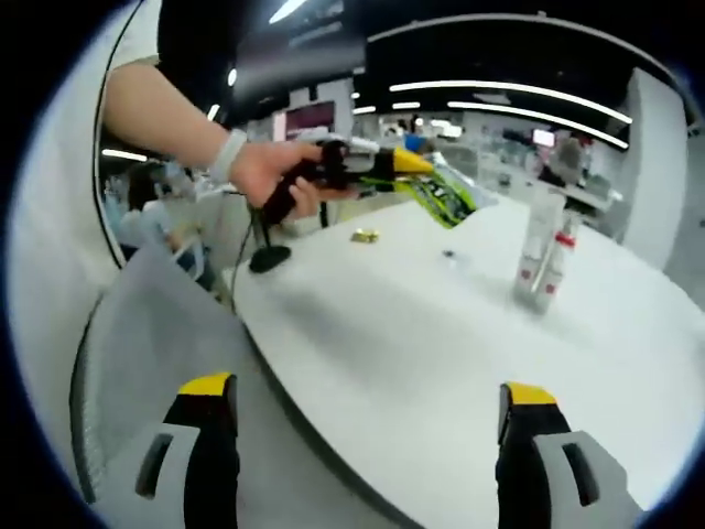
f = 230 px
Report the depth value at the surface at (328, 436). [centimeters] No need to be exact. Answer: 19 cm
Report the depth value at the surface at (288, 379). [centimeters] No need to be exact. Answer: 24 cm
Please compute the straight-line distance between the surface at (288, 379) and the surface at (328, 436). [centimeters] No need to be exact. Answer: 9 cm
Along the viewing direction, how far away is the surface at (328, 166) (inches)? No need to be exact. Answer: 9 in
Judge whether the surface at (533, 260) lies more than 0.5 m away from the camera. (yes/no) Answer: no
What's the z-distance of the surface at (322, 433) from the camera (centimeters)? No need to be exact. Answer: 19 cm
